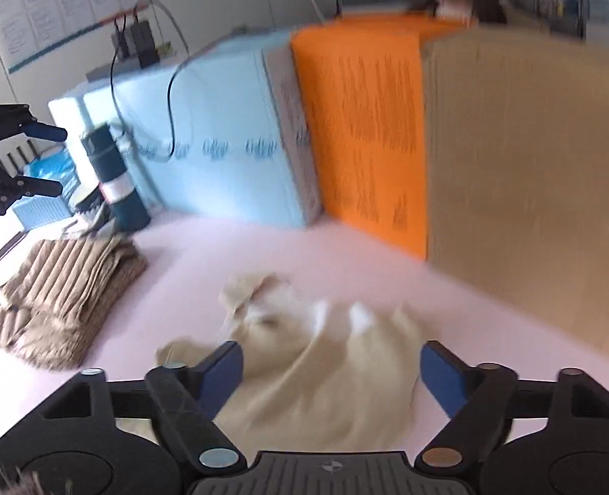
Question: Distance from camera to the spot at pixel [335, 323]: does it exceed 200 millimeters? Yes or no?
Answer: Yes.

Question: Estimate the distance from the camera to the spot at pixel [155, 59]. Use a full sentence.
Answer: Relative to the camera, the spot at pixel [155, 59] sits at a depth of 621 millimeters.

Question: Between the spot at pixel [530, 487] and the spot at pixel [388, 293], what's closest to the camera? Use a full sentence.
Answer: Of the spot at pixel [530, 487] and the spot at pixel [388, 293], nearest the camera position is the spot at pixel [530, 487].

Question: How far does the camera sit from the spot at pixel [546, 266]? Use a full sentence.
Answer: The z-distance from the camera to the spot at pixel [546, 266] is 322 millimeters.

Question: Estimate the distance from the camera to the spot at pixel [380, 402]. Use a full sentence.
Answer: Along the camera's viewing axis, the spot at pixel [380, 402] is 341 millimeters out.

